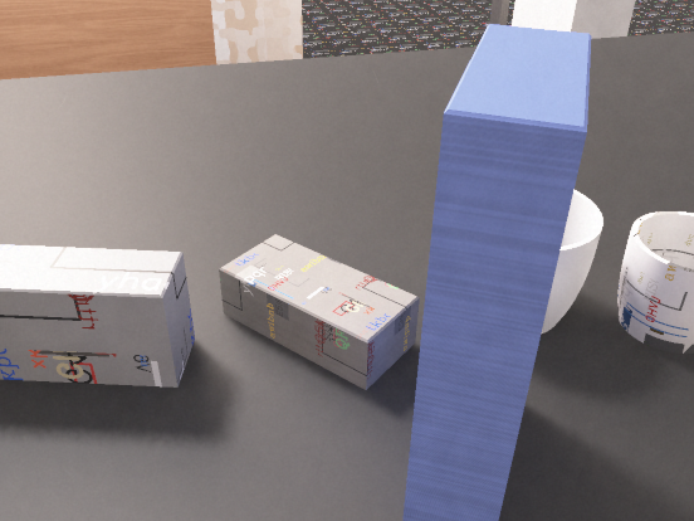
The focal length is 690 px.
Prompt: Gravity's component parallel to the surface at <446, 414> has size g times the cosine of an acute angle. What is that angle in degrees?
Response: 0

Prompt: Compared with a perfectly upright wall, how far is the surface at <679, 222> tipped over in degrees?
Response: 0

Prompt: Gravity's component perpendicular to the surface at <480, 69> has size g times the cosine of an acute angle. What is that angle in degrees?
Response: 0

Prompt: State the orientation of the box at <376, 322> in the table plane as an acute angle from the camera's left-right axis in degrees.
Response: 37

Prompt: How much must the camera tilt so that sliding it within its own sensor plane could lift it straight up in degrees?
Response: 34

